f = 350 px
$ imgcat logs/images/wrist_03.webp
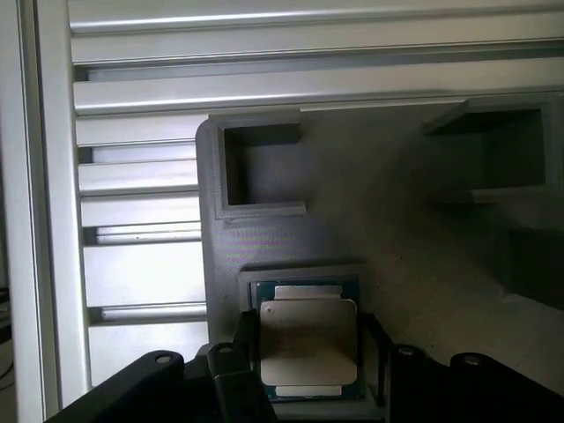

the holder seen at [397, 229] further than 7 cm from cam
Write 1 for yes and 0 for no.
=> 1
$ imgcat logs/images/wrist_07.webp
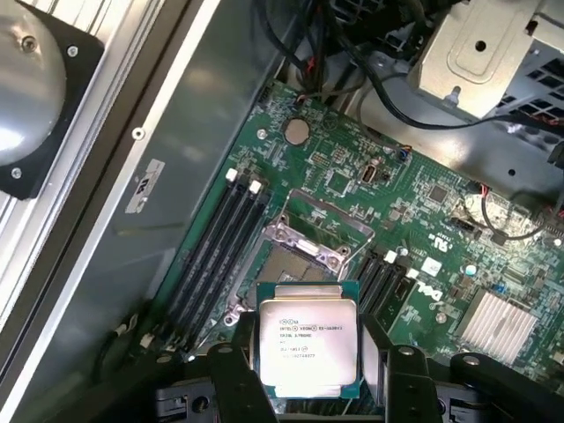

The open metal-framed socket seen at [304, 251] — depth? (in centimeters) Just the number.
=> 27.4
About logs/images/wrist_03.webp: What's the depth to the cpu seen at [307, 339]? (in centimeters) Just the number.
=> 13.9
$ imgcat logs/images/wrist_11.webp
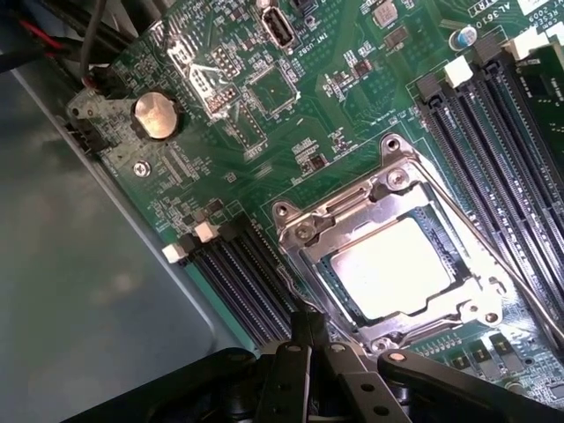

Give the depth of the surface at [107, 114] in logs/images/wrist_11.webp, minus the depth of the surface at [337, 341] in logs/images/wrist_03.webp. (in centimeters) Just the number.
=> 2.2
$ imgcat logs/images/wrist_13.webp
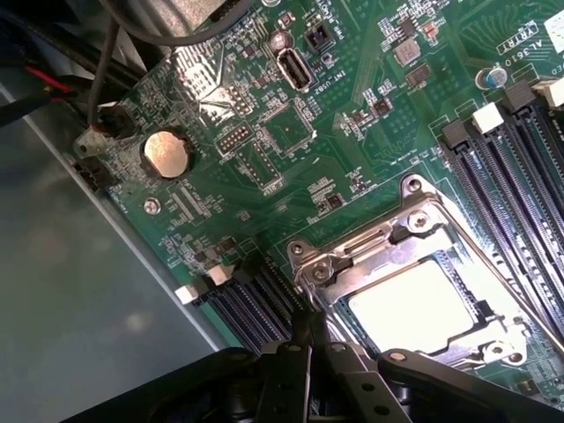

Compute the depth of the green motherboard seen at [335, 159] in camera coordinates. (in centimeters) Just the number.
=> 13.9
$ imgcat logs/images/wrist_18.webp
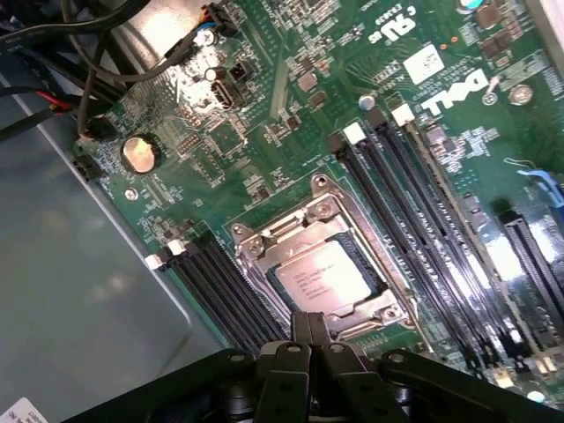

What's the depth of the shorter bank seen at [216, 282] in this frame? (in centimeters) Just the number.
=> 21.5
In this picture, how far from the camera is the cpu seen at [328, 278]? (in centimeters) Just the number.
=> 18.9
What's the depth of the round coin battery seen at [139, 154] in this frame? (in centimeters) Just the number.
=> 19.3
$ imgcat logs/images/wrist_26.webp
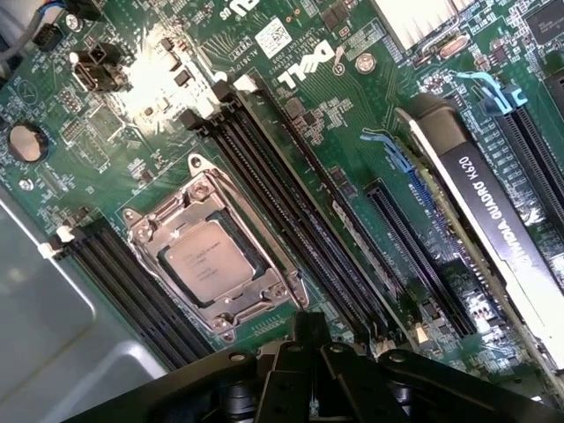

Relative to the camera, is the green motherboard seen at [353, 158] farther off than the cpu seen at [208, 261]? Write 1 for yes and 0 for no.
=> 0
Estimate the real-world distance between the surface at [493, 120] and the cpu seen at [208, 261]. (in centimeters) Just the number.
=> 15.1
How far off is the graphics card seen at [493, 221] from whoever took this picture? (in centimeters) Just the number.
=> 9.0
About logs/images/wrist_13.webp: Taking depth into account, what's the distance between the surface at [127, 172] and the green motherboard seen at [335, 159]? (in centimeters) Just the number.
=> 9.4
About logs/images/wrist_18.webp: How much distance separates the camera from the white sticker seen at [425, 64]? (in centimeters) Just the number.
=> 14.8
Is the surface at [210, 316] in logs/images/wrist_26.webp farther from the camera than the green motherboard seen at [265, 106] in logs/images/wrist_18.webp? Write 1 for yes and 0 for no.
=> 1
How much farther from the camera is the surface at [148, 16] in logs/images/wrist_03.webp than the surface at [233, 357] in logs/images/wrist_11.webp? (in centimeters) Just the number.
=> 6.8
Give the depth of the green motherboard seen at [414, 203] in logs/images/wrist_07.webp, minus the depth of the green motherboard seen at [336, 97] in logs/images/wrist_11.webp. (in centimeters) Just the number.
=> 13.3
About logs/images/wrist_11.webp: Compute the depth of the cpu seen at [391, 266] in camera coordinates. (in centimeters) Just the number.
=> 15.3
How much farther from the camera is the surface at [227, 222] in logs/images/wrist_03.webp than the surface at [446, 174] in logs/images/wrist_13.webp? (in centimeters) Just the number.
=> 2.7
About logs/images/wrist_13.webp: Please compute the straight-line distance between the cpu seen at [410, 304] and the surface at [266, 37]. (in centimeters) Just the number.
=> 12.2
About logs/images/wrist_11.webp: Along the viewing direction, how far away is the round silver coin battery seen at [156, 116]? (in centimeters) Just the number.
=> 15.1
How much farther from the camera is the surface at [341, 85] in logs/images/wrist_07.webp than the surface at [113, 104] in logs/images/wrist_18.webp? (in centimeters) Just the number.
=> 9.4
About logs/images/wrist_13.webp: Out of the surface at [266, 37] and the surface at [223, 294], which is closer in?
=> surface at [266, 37]
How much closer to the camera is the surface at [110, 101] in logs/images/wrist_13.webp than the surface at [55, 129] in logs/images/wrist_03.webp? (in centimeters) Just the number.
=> 2.2
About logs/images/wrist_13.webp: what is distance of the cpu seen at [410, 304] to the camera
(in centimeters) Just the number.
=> 14.7
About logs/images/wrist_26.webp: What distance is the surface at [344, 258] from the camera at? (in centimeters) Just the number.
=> 17.7
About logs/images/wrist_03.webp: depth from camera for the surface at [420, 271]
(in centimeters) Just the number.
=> 16.2
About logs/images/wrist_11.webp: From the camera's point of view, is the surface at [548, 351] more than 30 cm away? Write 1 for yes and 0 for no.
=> 0
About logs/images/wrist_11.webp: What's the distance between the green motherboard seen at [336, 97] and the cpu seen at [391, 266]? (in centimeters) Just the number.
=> 7.6
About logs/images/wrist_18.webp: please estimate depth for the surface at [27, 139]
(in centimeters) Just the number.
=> 19.0
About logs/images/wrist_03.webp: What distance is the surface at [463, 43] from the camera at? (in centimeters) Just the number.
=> 16.7
